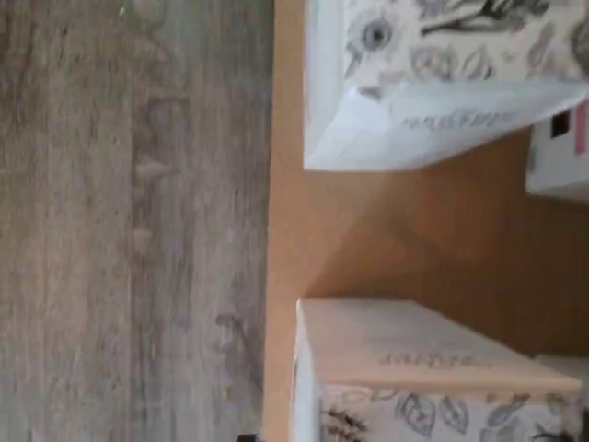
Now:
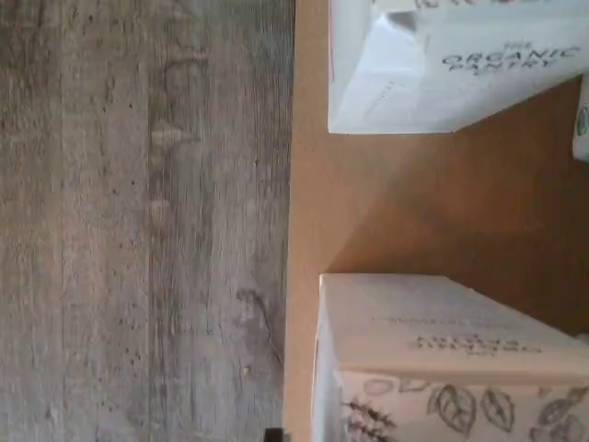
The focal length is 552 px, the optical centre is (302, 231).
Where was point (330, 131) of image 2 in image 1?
[307, 166]
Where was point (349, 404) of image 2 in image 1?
[328, 412]
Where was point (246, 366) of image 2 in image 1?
[225, 389]
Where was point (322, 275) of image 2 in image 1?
[300, 301]
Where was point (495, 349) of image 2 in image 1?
[453, 364]
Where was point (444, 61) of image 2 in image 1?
[405, 121]
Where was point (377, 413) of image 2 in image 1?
[352, 419]
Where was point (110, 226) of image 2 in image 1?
[94, 254]
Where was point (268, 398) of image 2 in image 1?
[246, 420]
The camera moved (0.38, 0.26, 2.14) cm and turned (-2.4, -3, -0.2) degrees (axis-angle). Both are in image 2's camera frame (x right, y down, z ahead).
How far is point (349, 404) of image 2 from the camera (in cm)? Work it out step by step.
Same point in image 1: (328, 412)
Lens distortion: small
Without the rotation = (328, 412) rotated by (2.4, 3, 0.2) degrees = (356, 387)
Shift in y = 387 - 404 = -17 px
Pixels from centre = 387 - 231 = 156 px
Depth = (focal length * move down - pixels from centre * move ahead) / shift = (552 * 0.26 - 156 * 2.14) / (-17) = (143.52 - 333.84) / (-17) = -190.32 / (-17) = 11.2 cm
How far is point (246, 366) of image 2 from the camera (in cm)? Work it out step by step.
Same point in image 1: (225, 389)
Lens distortion: small
Without the rotation = (225, 389) rotated by (2.4, 3, 0.2) degrees = (254, 363)
Shift in x = 254 - 246 = 8 px, too small to triangulate
Depth by eye ≈ 37.0 cm
